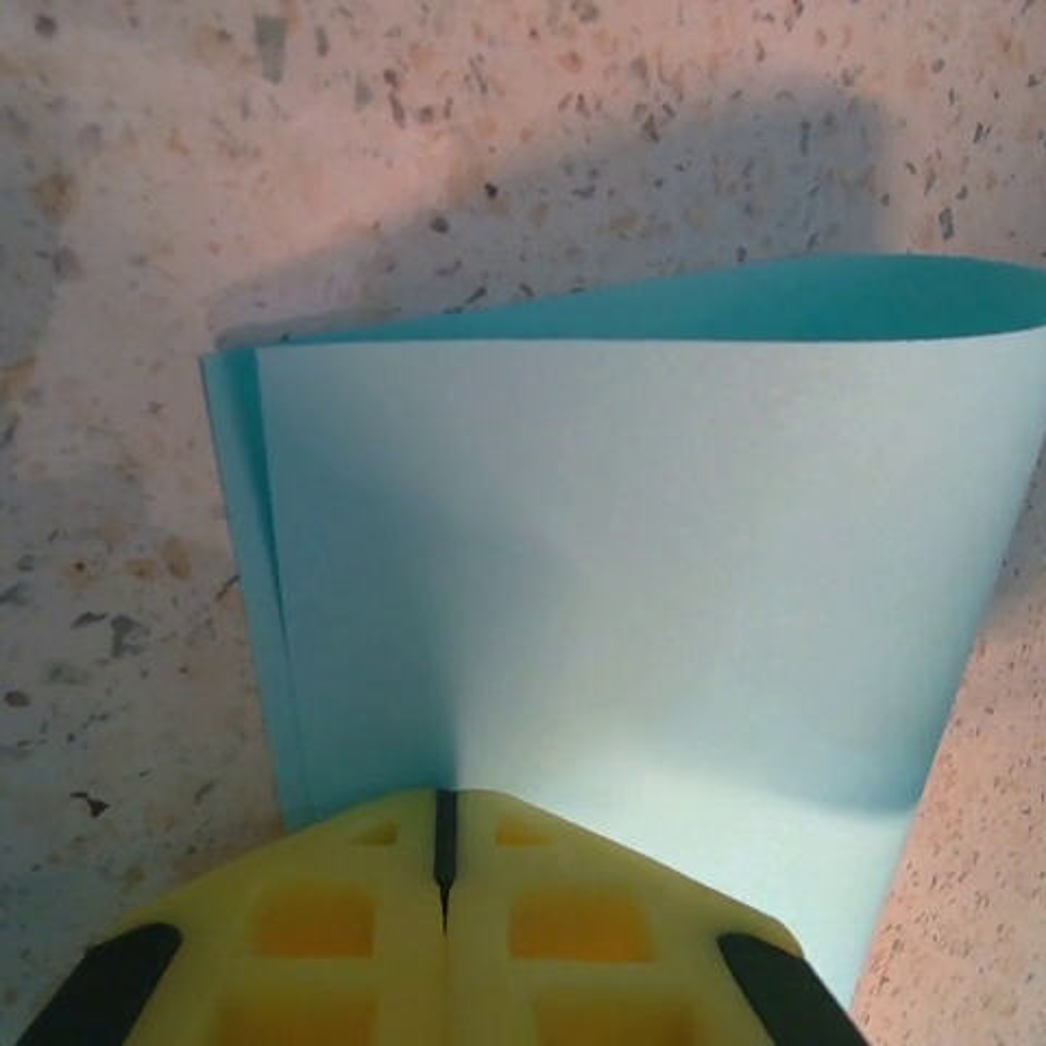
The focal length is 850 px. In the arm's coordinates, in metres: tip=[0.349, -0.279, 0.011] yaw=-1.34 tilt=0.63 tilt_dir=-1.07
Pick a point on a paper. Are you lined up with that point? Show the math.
Paper: at (637, 556)
Going straight down, the gripper lands at: (436, 823)
Offset right in the image ≈ 0.018 m
Offset up in the image ≈ 0.032 m
Image right, in the arm's axes = (cos(yaw), sin(yaw)) = (cos(-1.34), sin(-1.34)) = (0.229, -0.973)
Image up, in the arm's axes = (-sin(yaw), cos(yaw)) = (0.973, 0.229)
Move = offset right · image right + offset up · image up = 0.018 · (0.229, -0.973) + 0.032 · (0.973, 0.229) = (0.035, -0.010) m
New position = tip + move = (0.349, -0.279) + (0.035, -0.010) = (0.384, -0.289) m
Length of the move = √(0.035² + (-0.010)²) = 0.036 m
Lined up (within 0.02 m)? 0.036 ≥ 0.02, so no
